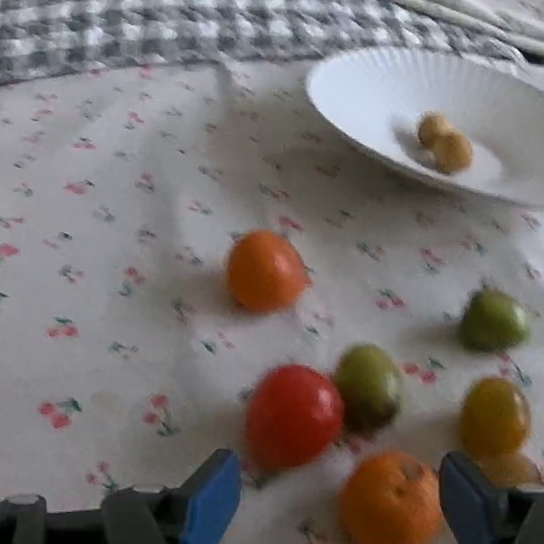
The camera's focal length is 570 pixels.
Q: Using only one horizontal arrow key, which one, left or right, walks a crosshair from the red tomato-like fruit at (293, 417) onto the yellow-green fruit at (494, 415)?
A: right
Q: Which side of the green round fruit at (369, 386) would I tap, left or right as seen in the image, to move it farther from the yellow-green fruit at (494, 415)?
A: right
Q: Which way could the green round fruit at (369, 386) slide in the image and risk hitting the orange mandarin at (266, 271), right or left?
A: left
